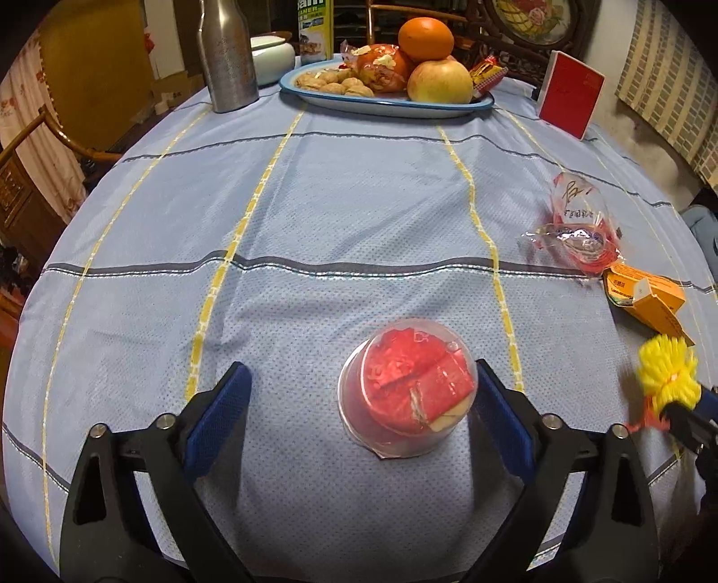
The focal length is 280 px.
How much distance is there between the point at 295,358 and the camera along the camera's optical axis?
11.9cm

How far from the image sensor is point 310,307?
0.133 meters

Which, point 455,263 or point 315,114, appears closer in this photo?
point 455,263

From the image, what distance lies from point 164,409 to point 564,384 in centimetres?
20.3

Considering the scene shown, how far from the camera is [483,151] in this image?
8.76 inches

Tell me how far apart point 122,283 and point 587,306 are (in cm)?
31.5

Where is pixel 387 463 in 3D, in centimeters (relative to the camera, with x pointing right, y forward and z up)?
(1.1, 9.5, -7.2)

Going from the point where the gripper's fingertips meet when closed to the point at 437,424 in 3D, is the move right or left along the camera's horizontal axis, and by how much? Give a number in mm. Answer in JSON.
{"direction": "right", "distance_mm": 25}

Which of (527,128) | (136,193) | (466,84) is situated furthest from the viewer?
(527,128)

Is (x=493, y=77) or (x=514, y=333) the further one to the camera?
(x=493, y=77)

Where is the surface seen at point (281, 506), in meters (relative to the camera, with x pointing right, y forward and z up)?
(-0.032, 0.082, -0.089)

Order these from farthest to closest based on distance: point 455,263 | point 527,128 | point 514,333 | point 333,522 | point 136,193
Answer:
point 527,128 > point 136,193 > point 455,263 > point 514,333 > point 333,522

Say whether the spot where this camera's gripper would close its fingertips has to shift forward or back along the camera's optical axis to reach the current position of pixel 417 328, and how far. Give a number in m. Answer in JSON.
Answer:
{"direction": "back", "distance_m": 0.032}

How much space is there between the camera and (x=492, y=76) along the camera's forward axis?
10.24 inches

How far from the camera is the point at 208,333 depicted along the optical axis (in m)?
0.121

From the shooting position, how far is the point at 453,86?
0.792 feet

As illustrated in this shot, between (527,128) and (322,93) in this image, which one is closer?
(322,93)

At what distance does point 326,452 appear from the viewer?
0.097 m

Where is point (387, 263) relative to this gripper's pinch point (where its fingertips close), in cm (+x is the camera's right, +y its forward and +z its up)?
(1.5, 1.9, 4.8)

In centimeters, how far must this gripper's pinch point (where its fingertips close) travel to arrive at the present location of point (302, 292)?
4.4

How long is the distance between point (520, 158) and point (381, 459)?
0.294m

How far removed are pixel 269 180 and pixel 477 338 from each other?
178mm

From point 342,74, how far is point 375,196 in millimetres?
251

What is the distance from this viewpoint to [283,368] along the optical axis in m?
0.116

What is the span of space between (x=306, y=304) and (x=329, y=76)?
32.6 cm

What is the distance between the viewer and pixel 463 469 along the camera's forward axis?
0.092 meters

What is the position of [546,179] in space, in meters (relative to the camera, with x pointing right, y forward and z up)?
(0.188, 0.217, 0.109)
